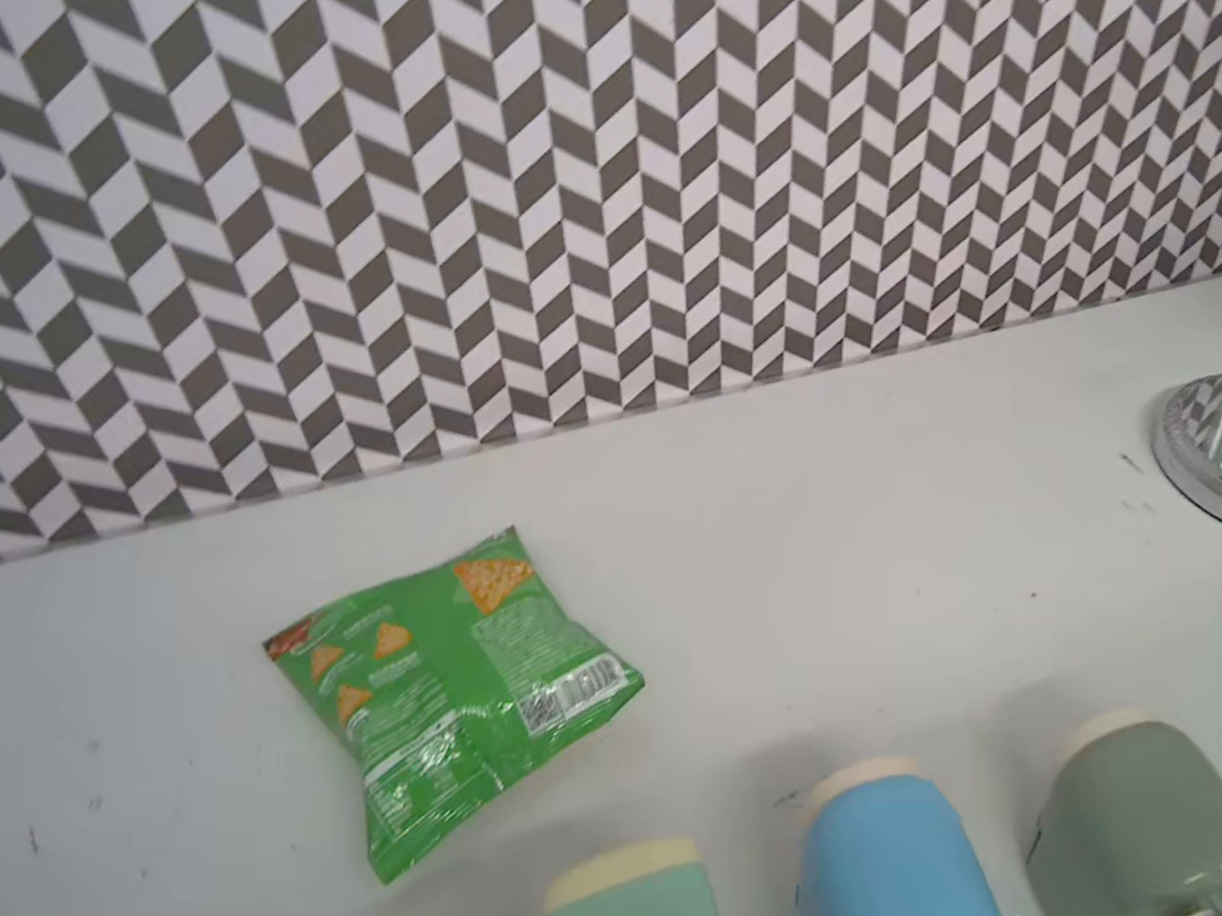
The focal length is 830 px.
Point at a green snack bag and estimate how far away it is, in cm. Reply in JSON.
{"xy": [448, 698], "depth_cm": 36.6}
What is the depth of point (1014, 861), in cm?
36.0
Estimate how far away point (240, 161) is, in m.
0.423
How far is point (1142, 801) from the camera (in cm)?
29.0
